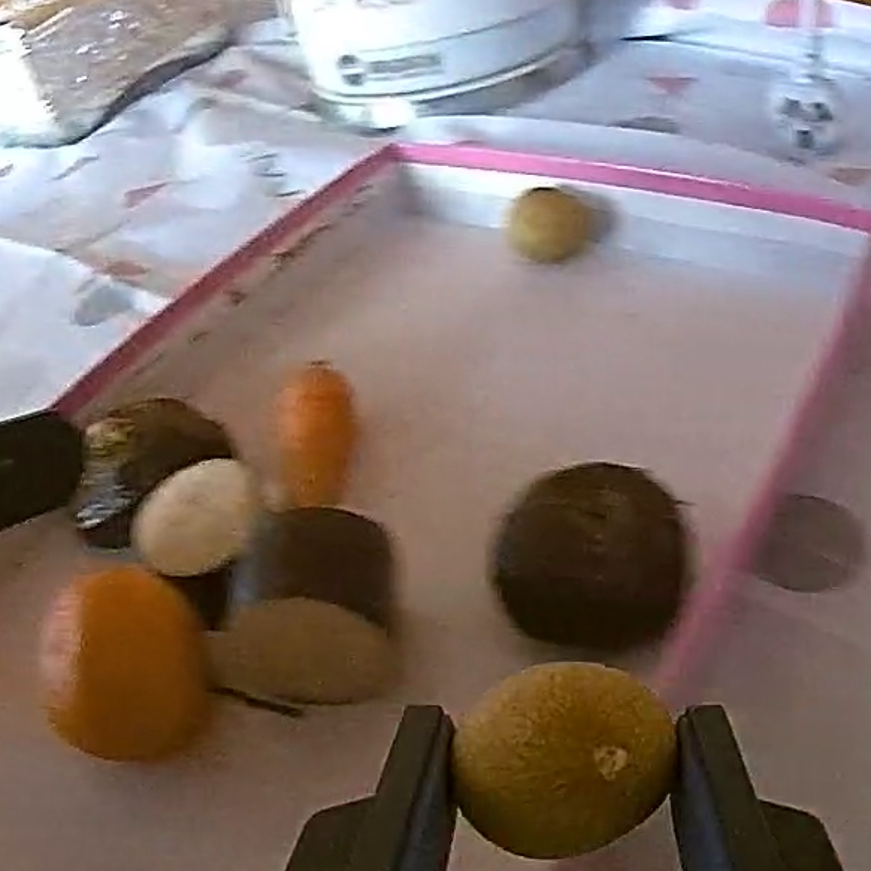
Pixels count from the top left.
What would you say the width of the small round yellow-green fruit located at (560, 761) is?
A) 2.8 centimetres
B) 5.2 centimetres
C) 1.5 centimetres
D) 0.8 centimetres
A) 2.8 centimetres
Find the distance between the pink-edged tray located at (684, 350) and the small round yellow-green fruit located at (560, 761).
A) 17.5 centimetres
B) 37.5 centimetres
A) 17.5 centimetres
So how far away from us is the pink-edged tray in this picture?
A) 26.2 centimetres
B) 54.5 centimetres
A) 26.2 centimetres
